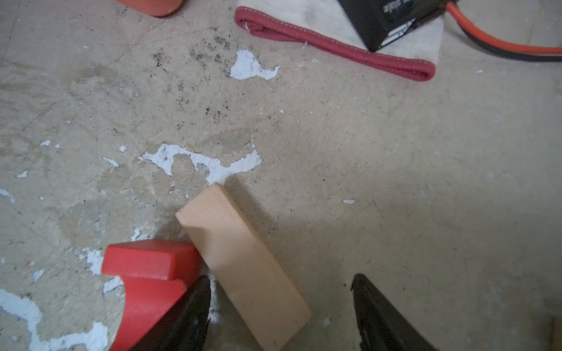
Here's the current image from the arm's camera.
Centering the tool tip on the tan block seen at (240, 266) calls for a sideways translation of 0.018 m to the left.
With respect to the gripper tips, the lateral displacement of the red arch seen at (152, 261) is 0.049 m to the left.
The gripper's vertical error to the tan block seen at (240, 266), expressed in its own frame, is 0.008 m up.
